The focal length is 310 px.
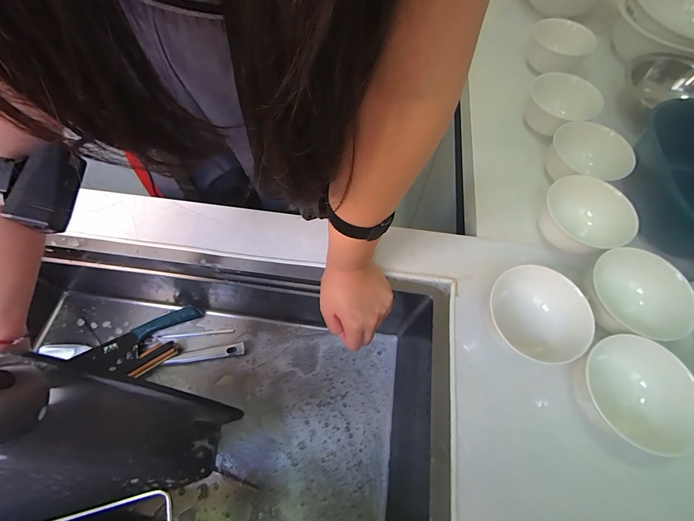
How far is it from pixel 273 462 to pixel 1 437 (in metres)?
0.385

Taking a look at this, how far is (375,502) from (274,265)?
0.401 meters

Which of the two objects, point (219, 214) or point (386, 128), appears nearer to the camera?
point (386, 128)

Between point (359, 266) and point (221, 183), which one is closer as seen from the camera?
point (359, 266)

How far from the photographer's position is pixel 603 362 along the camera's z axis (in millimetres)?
372

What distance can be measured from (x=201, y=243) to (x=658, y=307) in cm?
58.8

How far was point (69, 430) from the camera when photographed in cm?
25.2

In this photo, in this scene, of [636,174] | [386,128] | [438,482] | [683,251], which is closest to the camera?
[386,128]

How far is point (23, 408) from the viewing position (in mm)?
216

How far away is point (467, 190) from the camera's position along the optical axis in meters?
0.517

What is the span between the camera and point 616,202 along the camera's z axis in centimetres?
40.4

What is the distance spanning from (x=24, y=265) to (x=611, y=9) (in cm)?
98.0

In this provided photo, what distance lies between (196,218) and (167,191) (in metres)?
0.095

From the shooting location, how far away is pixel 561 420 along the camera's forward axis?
14.11 inches

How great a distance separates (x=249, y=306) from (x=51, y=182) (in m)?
0.414

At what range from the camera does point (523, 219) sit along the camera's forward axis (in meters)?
0.459

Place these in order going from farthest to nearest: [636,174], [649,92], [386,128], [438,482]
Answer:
[649,92], [636,174], [438,482], [386,128]

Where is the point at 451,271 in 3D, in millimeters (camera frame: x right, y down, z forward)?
(145, 15, 428)

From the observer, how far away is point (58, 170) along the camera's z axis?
243 mm

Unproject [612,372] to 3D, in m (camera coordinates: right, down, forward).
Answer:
(0.312, 0.132, 0.364)

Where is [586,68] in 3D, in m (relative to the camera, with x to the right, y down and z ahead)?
(0.446, -0.358, 0.577)

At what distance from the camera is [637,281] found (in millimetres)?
382

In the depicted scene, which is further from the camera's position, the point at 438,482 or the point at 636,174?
the point at 636,174
